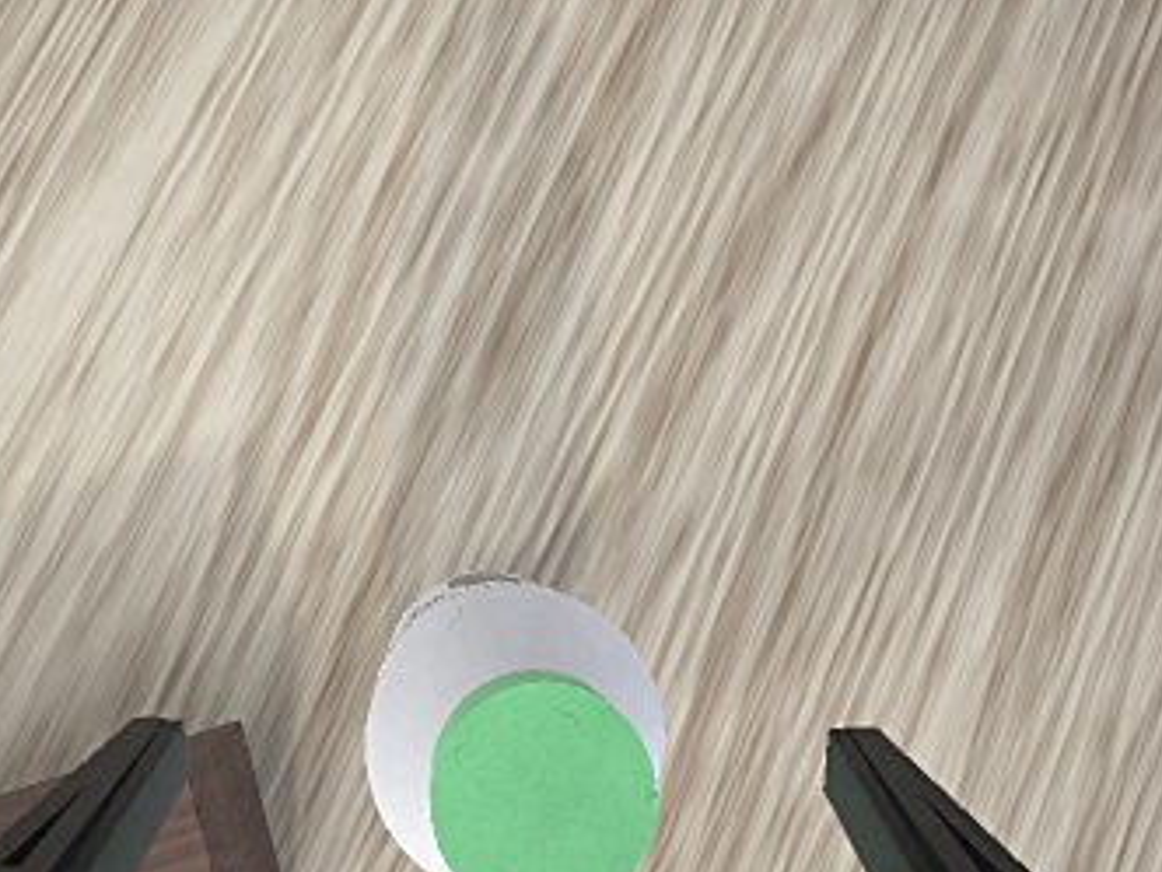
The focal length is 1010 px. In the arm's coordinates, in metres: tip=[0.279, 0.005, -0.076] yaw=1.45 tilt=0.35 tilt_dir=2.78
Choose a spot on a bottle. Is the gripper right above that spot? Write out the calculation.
Bottle: pixel (519, 751)
Where the gripper would land: (491, 716)
Offset right in the picture ≈ 0.004 m
Offset up in the picture ≈ -0.005 m
Picture right, in the arm's axes = (cos(yaw), sin(yaw)) = (cos(1.45), sin(1.45)) = (0.121, 0.993)
Picture up, in the arm's axes = (-sin(yaw), cos(yaw)) = (-0.993, 0.121)
Move = offset right · picture right + offset up · picture up = 0.004 · (0.121, 0.993) + (-0.005) · (-0.993, 0.121) = (0.005, 0.003) m
Target = tip + move = (0.279, 0.005) + (0.005, 0.003) = (0.284, 0.008) m
Distance to move = √(0.005² + 0.003²) = 0.006 m
Lined up (within 0.02 m)? 0.006 < 0.02, so yes
